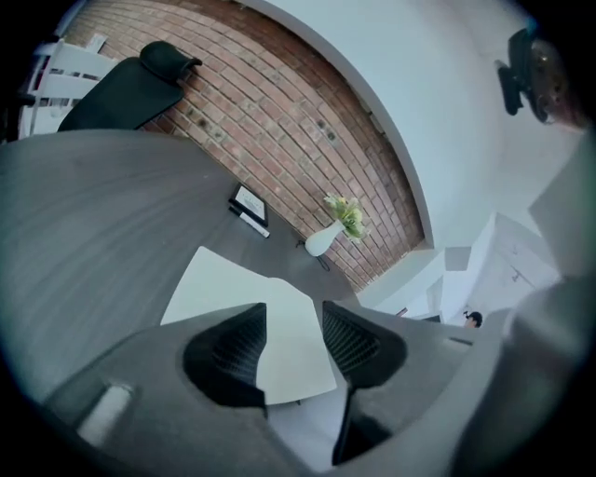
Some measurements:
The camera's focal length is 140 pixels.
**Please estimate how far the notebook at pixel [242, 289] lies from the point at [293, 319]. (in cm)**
Around 11.6cm.

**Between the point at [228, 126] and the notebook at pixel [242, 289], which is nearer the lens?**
The notebook at pixel [242, 289].

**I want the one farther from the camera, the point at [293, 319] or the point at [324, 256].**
The point at [324, 256].

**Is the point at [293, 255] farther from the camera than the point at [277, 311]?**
Yes.

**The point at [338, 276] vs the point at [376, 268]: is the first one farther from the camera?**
No.

